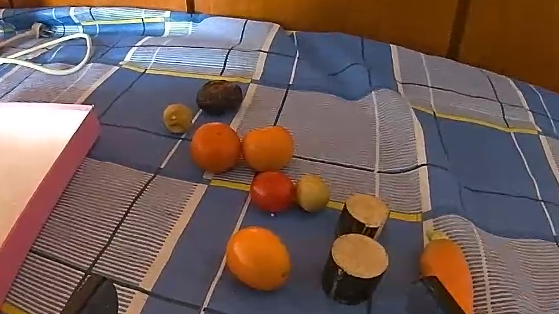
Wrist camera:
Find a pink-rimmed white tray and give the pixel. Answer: x=46, y=181
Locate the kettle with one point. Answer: can't see any kettle
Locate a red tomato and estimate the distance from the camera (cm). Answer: x=272, y=191, 26.6 cm
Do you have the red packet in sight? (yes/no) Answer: no
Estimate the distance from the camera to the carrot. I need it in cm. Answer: 20.6 cm
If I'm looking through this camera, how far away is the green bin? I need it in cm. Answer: can't see any green bin
